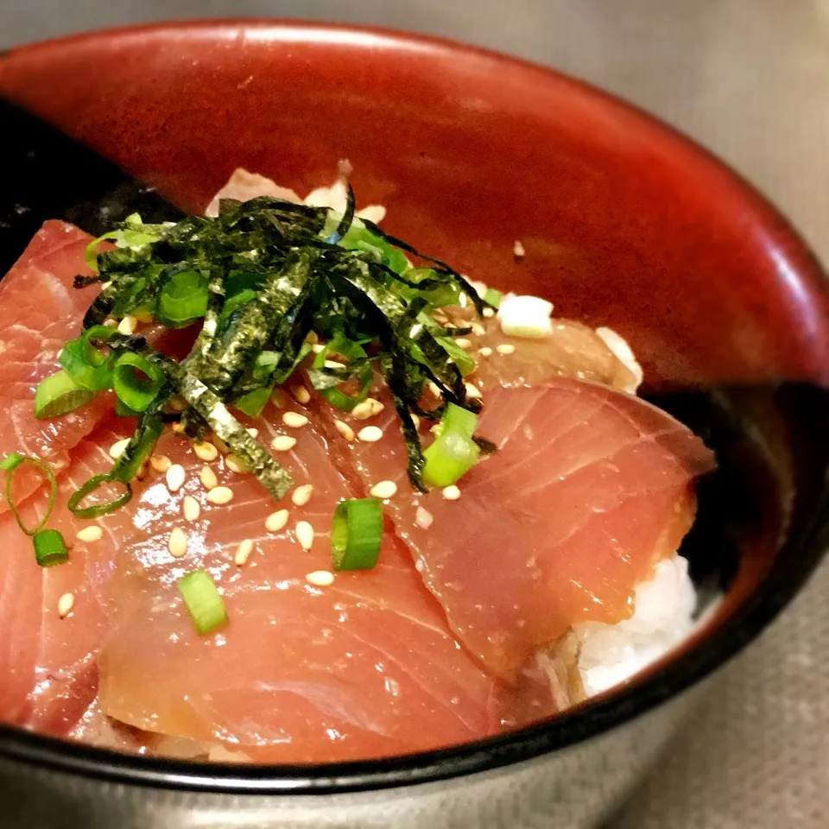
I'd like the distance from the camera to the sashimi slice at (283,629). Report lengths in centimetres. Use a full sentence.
Measured from the camera, the sashimi slice at (283,629) is 14cm away.

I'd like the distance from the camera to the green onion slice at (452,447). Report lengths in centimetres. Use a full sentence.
Measured from the camera, the green onion slice at (452,447) is 16cm away.

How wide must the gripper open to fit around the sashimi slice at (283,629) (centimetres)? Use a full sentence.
From the image, the width of the sashimi slice at (283,629) is estimated at 3cm.

